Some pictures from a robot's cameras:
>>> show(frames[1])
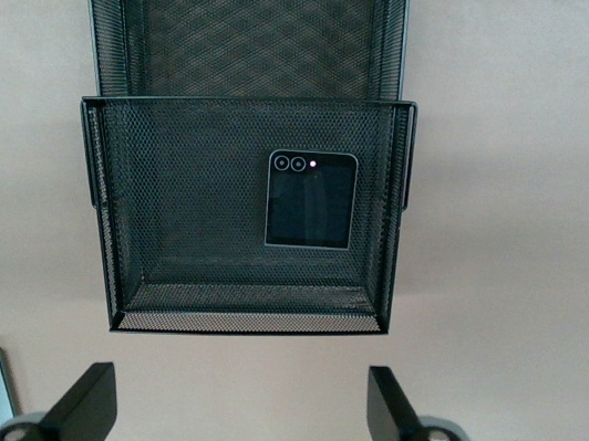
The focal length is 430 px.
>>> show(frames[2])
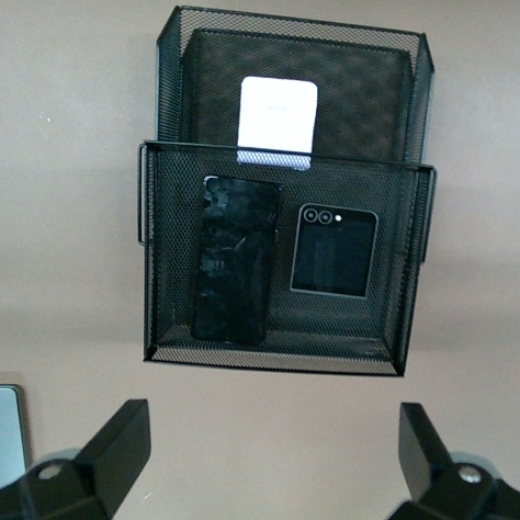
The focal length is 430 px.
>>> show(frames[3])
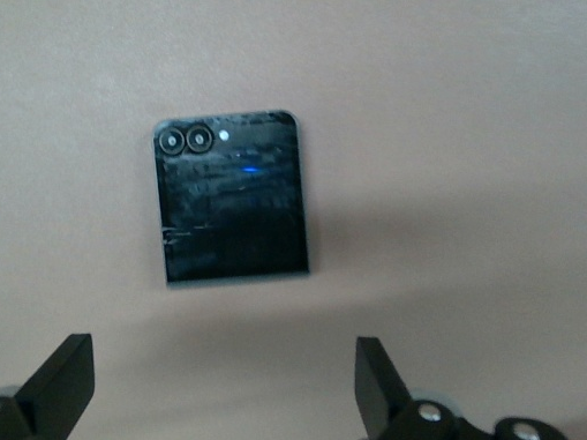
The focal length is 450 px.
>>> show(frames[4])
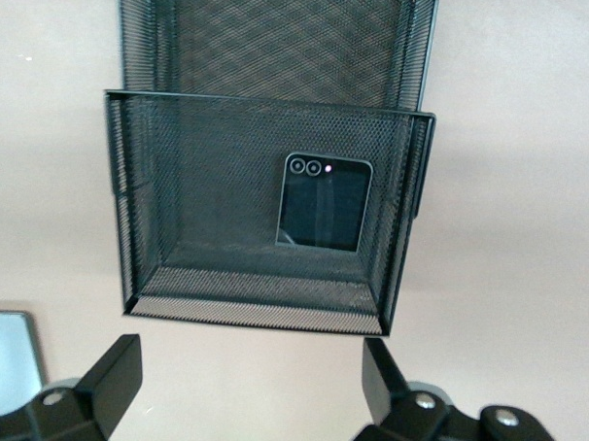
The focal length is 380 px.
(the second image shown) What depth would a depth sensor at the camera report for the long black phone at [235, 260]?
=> 39.1 cm
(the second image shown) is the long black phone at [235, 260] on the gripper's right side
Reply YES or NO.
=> NO
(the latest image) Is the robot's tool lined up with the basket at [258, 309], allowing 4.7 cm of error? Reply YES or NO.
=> NO
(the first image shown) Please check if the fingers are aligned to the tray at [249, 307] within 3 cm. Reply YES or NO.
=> NO
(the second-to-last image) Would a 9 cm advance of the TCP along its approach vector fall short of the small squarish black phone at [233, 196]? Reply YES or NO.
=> NO
